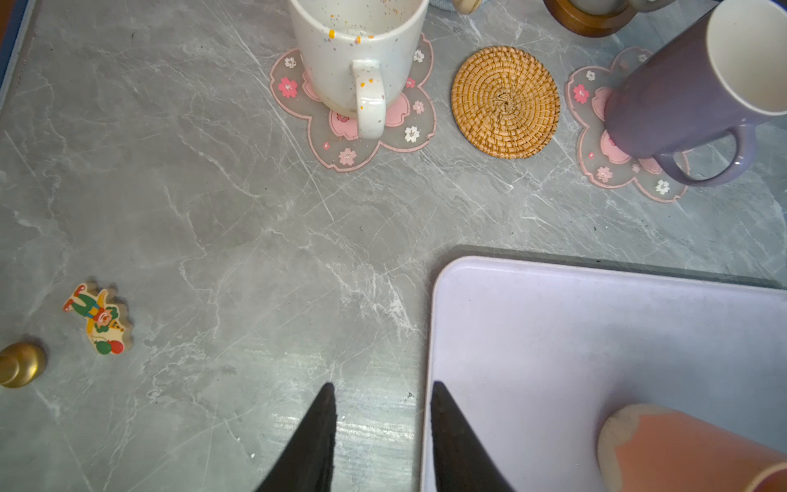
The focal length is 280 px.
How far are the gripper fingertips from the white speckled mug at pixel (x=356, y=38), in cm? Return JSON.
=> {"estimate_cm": 17.0}
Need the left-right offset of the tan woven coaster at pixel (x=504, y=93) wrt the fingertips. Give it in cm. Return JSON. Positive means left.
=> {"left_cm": -11.5}
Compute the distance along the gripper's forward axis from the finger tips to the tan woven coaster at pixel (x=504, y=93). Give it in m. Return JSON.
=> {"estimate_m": 0.236}
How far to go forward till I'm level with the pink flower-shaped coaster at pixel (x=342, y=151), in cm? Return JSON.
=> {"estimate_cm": 19.1}
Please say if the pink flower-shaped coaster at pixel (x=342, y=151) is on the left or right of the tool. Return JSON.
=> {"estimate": "left"}
